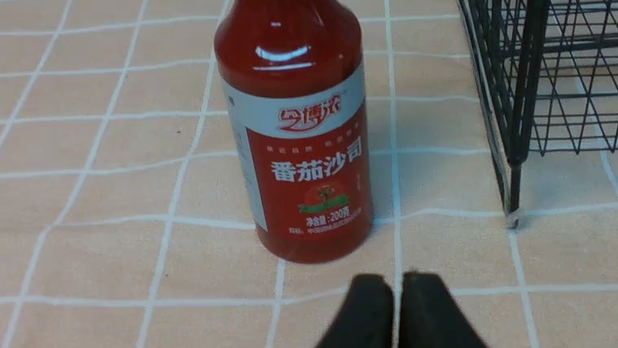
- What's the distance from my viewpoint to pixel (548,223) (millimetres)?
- 310 millimetres
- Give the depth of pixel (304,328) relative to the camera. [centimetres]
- 28.3 centimetres
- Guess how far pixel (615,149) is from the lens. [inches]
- 13.2 inches
